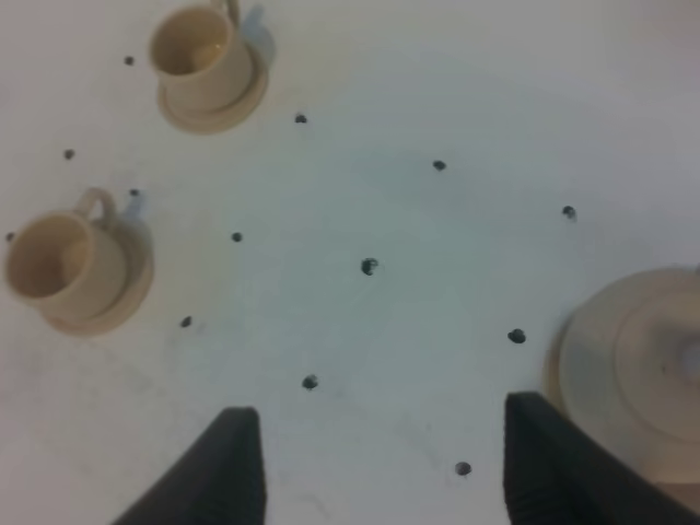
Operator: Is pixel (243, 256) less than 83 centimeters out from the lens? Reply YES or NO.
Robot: YES
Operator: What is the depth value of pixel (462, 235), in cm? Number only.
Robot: 36.5
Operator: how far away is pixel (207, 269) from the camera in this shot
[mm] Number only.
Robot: 390
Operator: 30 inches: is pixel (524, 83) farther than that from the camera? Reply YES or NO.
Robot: NO
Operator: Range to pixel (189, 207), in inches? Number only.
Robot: 16.1
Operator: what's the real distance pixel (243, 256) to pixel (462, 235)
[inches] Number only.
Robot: 5.0
